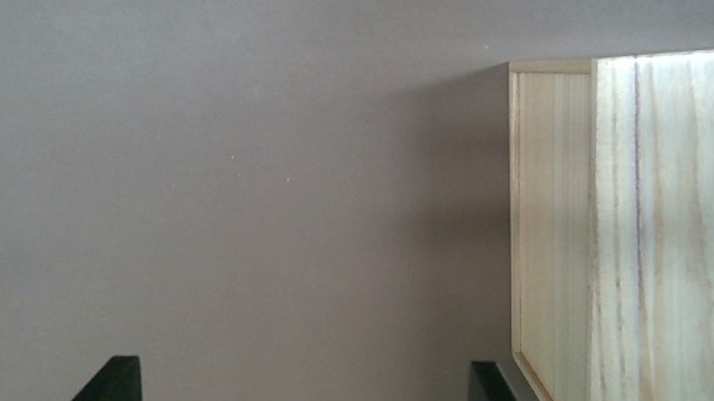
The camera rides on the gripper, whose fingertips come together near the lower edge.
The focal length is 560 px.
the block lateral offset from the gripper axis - right: 24.1 cm
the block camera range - 40.8 cm
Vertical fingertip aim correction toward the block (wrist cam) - up
